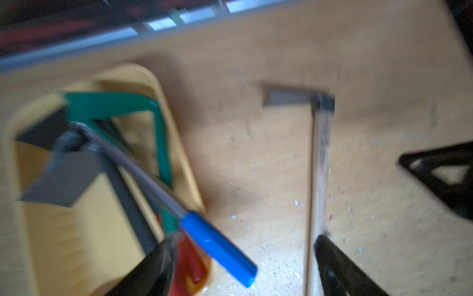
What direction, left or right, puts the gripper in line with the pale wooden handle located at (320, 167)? Right.
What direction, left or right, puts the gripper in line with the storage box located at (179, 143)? Left.
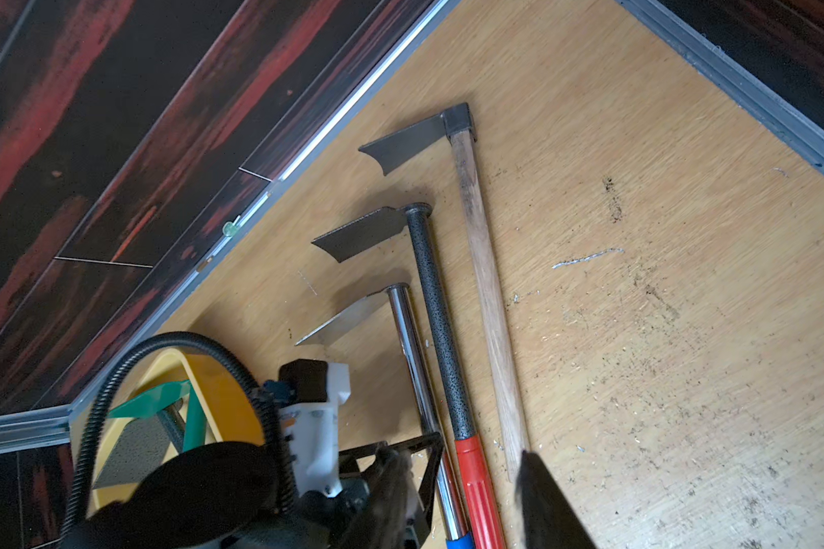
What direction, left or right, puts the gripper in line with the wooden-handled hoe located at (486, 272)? Right.
